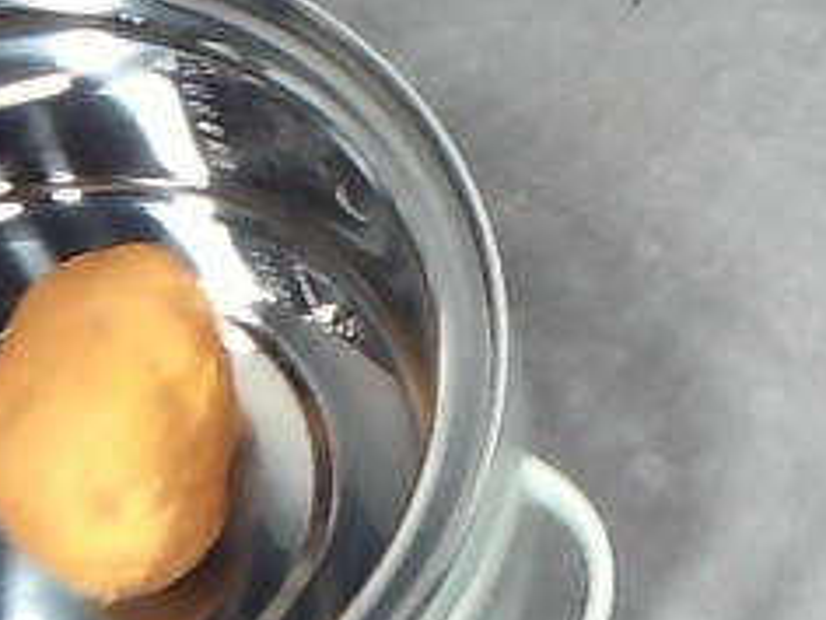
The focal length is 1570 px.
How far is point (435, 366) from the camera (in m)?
0.39
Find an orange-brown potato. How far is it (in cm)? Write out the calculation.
Location: (110, 422)
Opposite edges: (108, 250), (108, 600)
Span in pixels = 600 - 250 = 350 px
Physical span: about 9.1 cm
Distance = focal length * physical span / span in pixels = 1570 * 9.1 / 350 = 40.8 cm
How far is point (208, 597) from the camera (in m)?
0.46
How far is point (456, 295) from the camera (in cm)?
37.8
